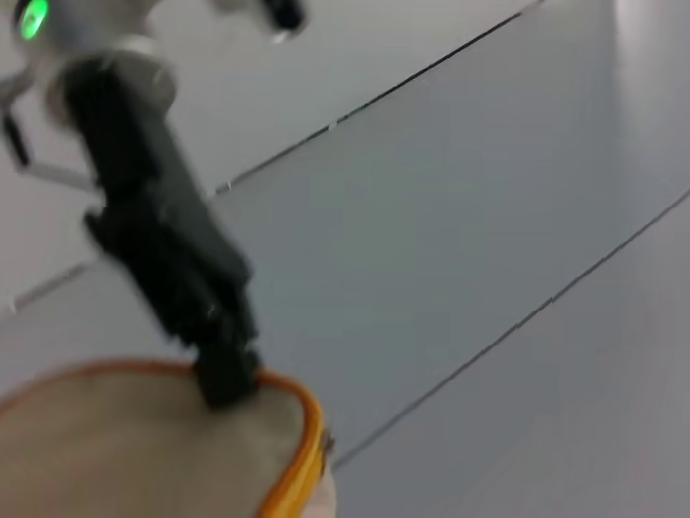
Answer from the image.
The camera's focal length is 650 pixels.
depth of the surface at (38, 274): 77.2 centimetres
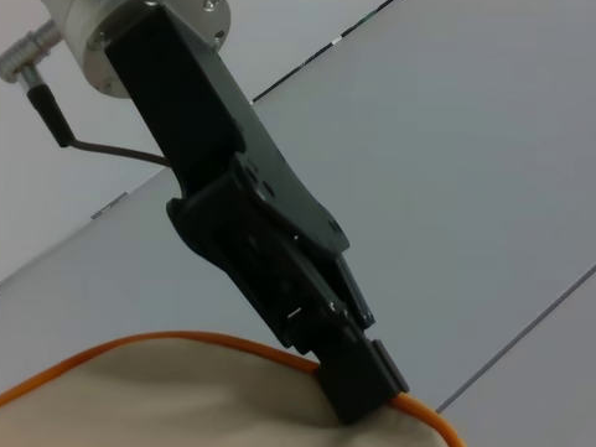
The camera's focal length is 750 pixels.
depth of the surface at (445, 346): 57.2 centimetres
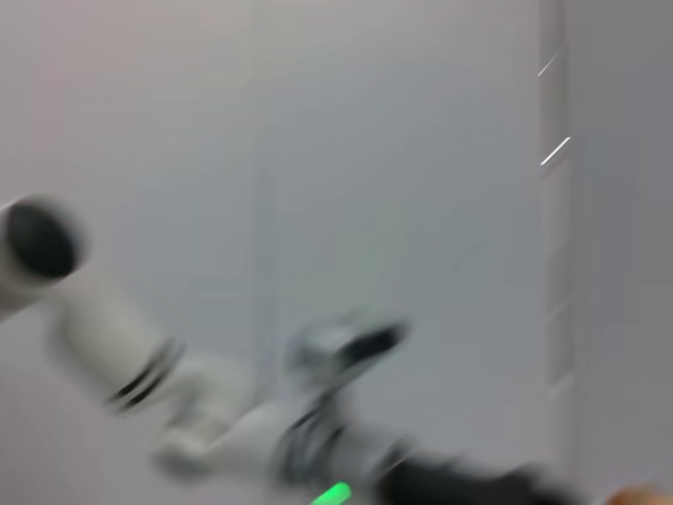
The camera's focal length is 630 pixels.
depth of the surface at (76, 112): 79.0 centimetres
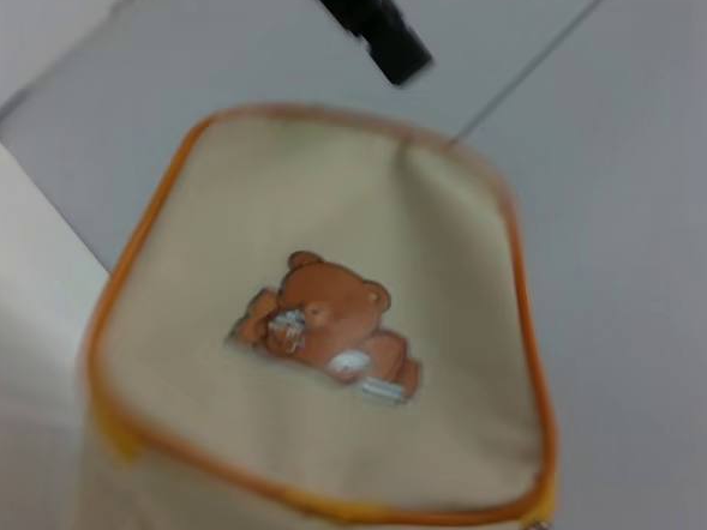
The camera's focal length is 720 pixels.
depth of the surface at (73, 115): 77.9 centimetres
